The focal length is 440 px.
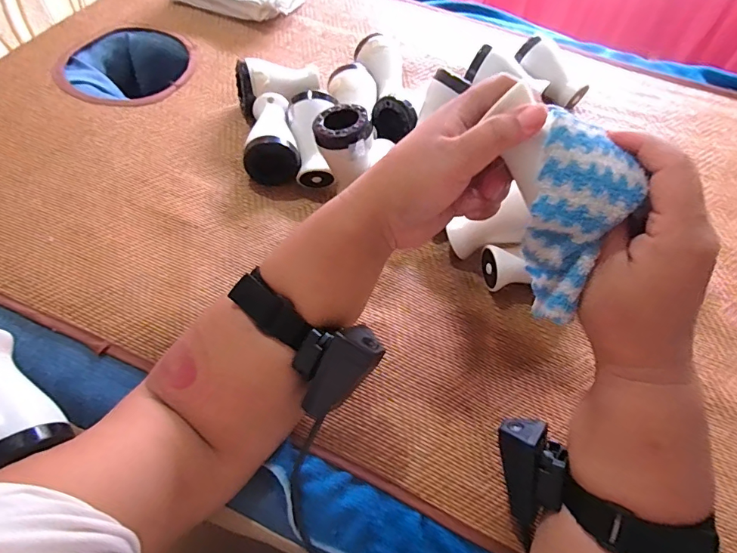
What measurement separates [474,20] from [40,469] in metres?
0.758

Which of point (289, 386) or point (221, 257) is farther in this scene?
point (221, 257)

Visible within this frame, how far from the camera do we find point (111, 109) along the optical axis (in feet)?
1.724

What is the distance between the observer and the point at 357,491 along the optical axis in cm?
33.3

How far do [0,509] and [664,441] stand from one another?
1.136ft

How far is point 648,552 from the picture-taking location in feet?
0.822

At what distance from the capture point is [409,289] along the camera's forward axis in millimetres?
421

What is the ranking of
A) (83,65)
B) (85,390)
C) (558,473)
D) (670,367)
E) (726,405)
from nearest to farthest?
1. (670,367)
2. (558,473)
3. (85,390)
4. (726,405)
5. (83,65)

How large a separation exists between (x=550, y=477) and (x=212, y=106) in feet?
1.735

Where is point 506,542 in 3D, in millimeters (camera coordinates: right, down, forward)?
(104, 204, 329)

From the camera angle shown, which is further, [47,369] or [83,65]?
[83,65]

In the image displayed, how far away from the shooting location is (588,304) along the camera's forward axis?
0.883 ft

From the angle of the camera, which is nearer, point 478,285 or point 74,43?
point 478,285

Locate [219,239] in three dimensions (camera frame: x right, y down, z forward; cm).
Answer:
(-14.9, -3.5, 43.5)

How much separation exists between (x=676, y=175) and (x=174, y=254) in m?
0.394

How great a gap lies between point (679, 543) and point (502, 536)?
11.9cm

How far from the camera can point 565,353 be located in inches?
15.92

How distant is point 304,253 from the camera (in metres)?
0.297

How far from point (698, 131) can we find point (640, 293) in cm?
46.5

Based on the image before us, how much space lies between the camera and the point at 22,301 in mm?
382

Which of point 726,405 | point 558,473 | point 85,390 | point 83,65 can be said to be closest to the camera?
point 558,473

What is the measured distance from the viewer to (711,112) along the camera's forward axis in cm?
60.6

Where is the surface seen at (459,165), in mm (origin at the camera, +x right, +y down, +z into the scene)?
(53, -65, 270)
